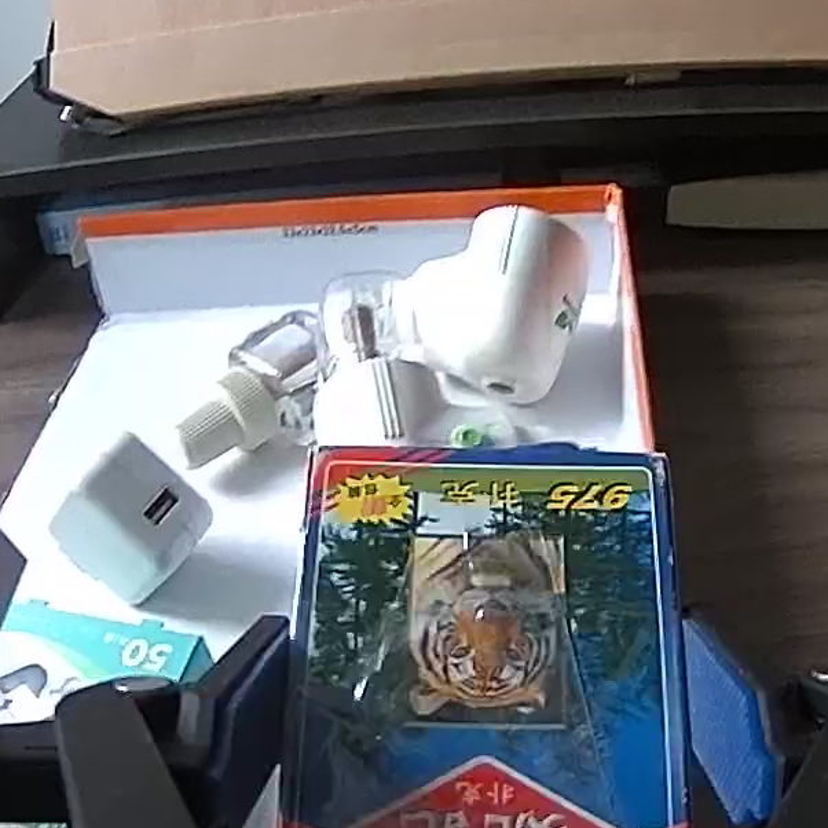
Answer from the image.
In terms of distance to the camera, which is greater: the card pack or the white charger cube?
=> the white charger cube
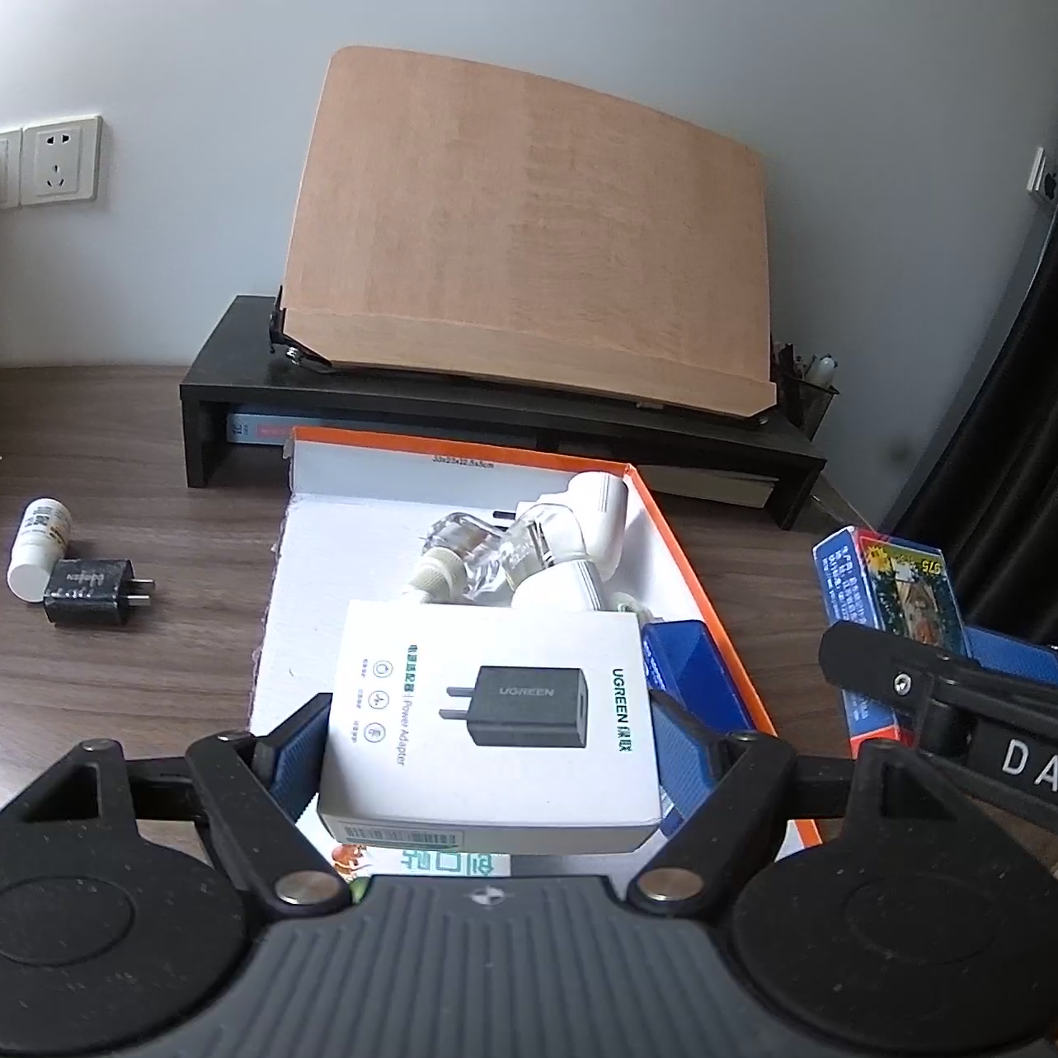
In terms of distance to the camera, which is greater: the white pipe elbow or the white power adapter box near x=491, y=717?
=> the white pipe elbow
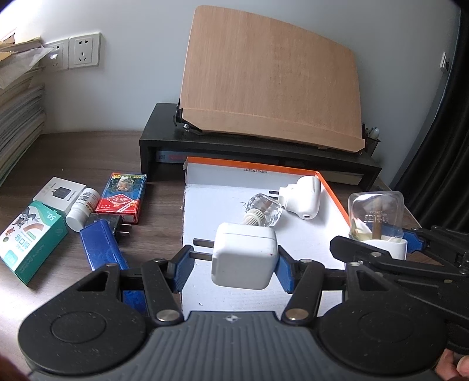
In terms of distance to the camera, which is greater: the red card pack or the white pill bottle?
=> the red card pack
